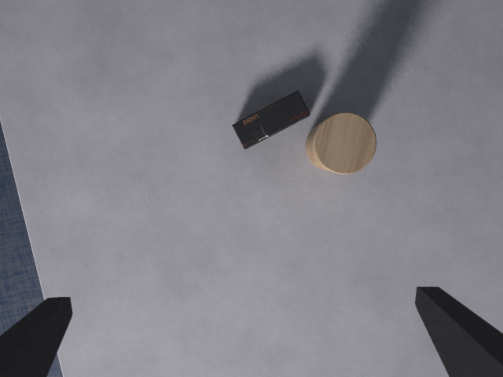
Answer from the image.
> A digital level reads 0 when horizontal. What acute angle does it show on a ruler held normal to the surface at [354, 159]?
about 90°
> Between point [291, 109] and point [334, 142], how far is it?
about 7 centimeters
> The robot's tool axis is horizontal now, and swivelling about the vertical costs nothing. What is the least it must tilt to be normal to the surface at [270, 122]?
about 90°
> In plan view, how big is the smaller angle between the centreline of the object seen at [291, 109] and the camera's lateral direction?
about 27°
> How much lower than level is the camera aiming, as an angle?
about 85°
